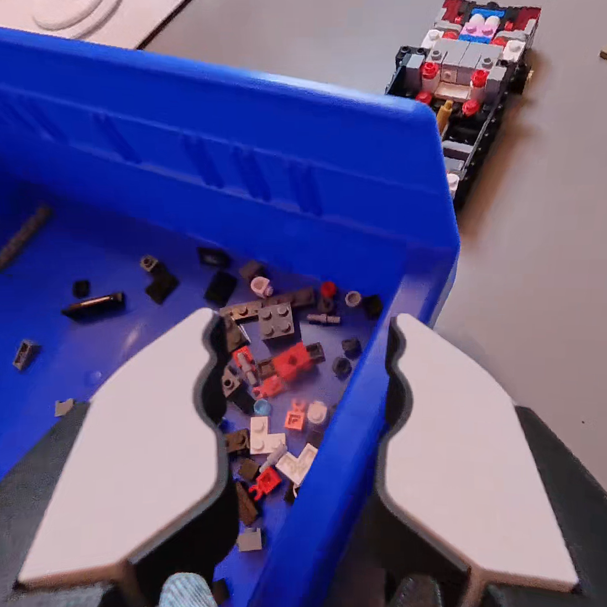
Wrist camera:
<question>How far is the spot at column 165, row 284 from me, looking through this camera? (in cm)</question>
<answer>23.6 cm</answer>
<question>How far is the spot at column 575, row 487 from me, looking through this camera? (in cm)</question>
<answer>7.1 cm</answer>
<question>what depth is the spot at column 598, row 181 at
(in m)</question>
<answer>0.210 m</answer>
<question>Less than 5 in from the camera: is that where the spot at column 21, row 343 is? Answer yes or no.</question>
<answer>no</answer>
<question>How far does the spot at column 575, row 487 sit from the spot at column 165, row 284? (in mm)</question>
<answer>206 mm</answer>
